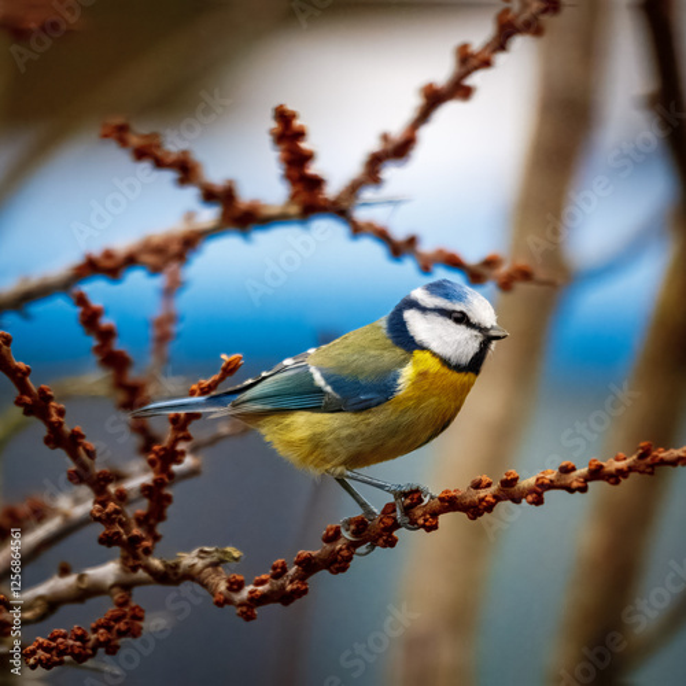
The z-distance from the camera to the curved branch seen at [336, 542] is 12.3 in.
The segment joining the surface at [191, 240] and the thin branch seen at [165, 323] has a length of 1.6 in.
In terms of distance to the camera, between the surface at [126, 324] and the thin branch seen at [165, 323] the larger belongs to the surface at [126, 324].
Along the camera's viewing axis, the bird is 14.8 in out.
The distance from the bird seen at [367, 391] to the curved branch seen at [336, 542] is 2.9 in.
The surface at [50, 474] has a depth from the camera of 20.8 in.
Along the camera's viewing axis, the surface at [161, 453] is 13.1 in out.
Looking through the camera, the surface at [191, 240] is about 14.7 in away.
